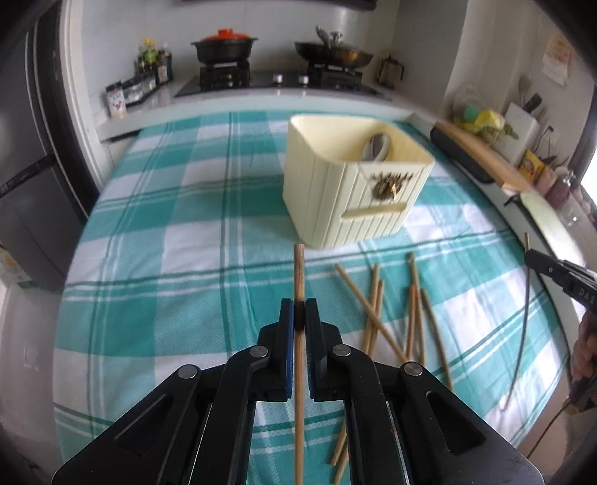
Depth comparison between the spot at (327,160) and the teal checked tablecloth seen at (168,231): which is farther? Return JSON. -> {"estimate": "teal checked tablecloth seen at (168,231)"}
Give the depth of the spot at (335,351) relative to the camera. Report lengths in cm. No need to be exact. Return JSON. -> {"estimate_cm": 7}
The spot at (324,55) further away than the spot at (342,414)? Return JSON. -> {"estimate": true}
From this vantage point, how far off is the spot at (122,347)? Report lengths in cm. No need to be exact. Return JSON. -> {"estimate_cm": 18}
Estimate depth: the spot at (438,253). Report lengths in cm. No need to be exact. Return JSON. -> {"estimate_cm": 31}
